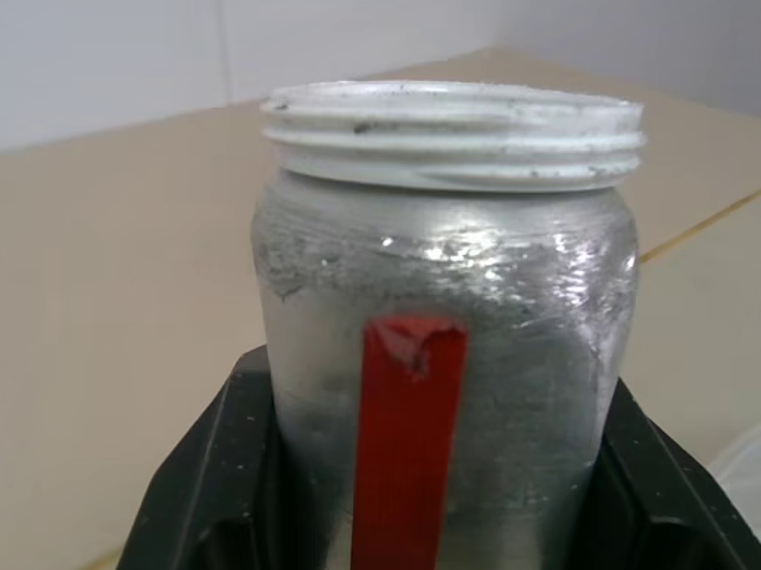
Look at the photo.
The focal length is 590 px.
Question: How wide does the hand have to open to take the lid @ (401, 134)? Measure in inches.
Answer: 0.4 in

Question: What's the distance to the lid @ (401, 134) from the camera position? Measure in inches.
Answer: 2.2 in

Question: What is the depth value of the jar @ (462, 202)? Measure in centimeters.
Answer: 5.6 cm

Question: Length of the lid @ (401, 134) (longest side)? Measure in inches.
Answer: 1.5 in

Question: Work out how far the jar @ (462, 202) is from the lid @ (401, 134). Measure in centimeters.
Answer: 0.9 cm

